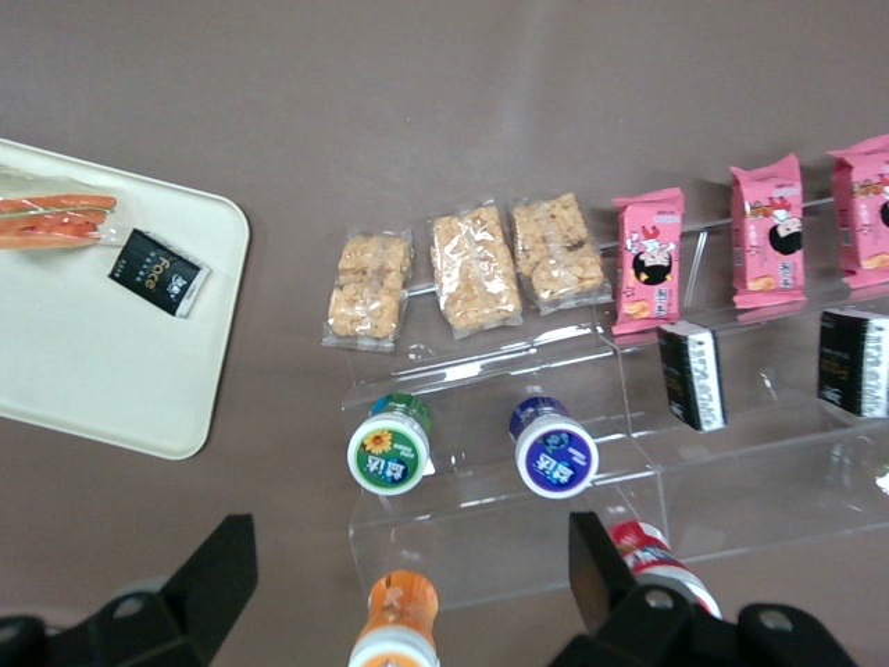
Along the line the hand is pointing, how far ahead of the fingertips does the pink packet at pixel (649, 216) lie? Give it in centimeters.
Around 30.7 centimeters
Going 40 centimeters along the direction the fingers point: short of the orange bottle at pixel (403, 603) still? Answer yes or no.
No
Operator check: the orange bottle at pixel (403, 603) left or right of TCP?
Left
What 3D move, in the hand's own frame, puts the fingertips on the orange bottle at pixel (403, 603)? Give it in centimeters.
Left: 2.3 centimeters, then down: 15.3 centimeters, then forward: 18.6 centimeters
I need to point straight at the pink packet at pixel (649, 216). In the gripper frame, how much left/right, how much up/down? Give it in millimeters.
Right: 173 millimeters, then up: 114 millimeters
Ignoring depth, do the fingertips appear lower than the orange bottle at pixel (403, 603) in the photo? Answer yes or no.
No
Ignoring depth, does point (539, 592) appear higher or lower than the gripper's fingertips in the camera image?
Lower
